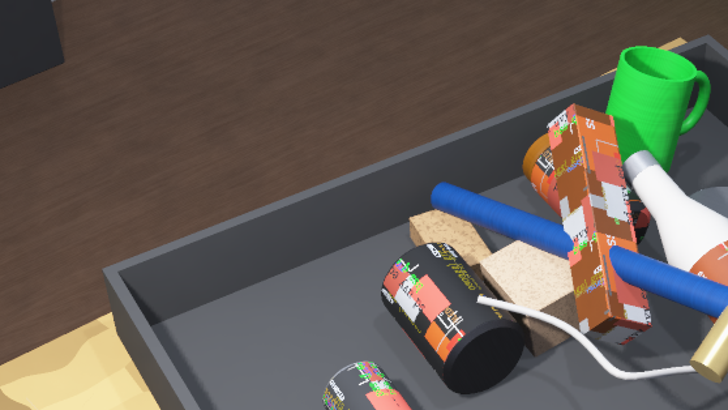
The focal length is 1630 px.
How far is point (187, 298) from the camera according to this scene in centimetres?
137.2

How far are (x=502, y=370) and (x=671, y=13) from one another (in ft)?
5.558

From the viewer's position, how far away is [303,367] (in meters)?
1.325

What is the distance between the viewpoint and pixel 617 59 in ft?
9.071

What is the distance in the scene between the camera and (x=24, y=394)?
1329 millimetres

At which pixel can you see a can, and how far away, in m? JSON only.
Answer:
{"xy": [452, 317], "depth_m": 1.258}

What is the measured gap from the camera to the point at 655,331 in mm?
1330

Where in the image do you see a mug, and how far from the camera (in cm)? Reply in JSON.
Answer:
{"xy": [654, 102], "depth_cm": 136.5}

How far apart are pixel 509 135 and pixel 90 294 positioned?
44.34 inches

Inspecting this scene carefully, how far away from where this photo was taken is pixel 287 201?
1.368m

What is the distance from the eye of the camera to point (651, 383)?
4.226 feet

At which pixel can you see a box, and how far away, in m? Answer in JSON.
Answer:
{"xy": [596, 223], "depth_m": 1.270}

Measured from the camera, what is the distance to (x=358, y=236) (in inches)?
56.19

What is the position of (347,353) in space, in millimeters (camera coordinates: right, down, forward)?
(-13, 120, 1334)

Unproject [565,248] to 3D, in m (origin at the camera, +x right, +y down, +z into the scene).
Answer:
(0.160, 0.035, 1.291)
